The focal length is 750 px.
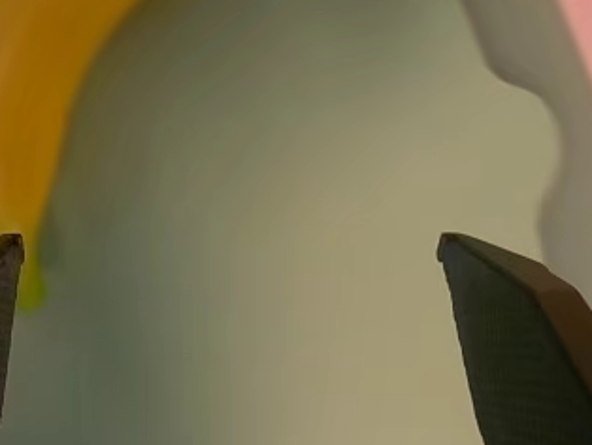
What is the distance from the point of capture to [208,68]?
7.68 inches

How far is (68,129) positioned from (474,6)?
11.0 cm

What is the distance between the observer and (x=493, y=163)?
20.6cm

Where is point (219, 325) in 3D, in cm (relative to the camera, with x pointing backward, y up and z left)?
(-21.0, -2.9, 2.2)

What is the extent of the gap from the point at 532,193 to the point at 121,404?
12.7cm

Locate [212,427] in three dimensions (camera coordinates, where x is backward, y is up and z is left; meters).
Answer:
(-0.216, -0.060, 0.025)

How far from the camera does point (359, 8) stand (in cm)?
19.5

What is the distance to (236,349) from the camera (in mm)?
212

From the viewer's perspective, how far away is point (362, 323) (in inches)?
8.40

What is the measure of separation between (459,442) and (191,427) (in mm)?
77

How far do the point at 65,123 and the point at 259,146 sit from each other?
5.2 cm

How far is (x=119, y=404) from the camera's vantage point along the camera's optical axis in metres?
0.21

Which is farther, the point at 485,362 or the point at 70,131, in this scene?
the point at 70,131

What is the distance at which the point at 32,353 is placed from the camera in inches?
8.13

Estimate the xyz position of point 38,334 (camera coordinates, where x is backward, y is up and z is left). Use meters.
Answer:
(-0.206, -0.033, 0.074)

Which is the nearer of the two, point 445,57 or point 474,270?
point 474,270

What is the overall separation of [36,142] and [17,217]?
0.068ft

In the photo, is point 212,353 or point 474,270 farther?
point 212,353

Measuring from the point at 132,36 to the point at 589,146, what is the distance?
0.12 m

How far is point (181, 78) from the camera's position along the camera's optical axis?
195 millimetres

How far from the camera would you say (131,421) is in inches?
8.40
